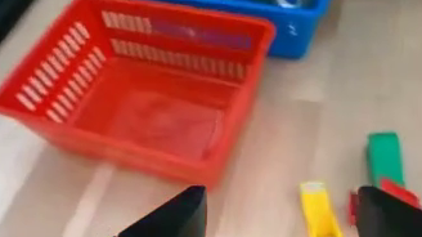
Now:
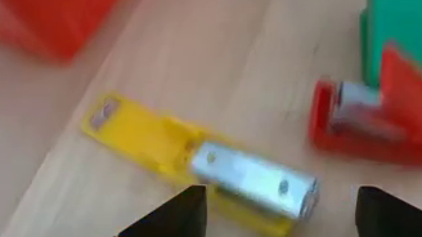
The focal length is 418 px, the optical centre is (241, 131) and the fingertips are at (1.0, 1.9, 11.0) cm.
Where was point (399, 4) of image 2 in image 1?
[384, 146]
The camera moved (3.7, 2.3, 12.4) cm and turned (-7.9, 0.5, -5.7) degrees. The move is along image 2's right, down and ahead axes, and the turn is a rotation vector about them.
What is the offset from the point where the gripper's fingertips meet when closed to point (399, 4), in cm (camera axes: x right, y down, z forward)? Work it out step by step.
In image 1: (384, 146)
Lens distortion: small
Corrected for the turn = (384, 146) rotated by (7.9, -0.5, 5.7) degrees = (381, 102)
Parallax in y = 102 - 4 = 98 px
Pixels from centre = 102 - 131 = -29 px
Depth = (focal length * move down - pixels from centre * move ahead) / parallax = (418 * 2.3 - (-29) * 12.4) / 98 = (961.4 - (-359.6)) / 98 = 1321 / 98 = 13.5 cm
Right of the camera = (x - centre x) * depth / focal length = (399 - 241) * 13.5 / 418 = 5.1 cm
Down from the camera = (y - centre y) * depth / focal length = (4 - 131) * 13.5 / 418 = -4.1 cm
Offset = (right, down, depth) - fingertips = (5.1, -4.1, 13.5) - (1.0, 1.9, 11.0) = (4.1, -6.0, 2.5) cm
Would the fingertips close on that exact spot? no
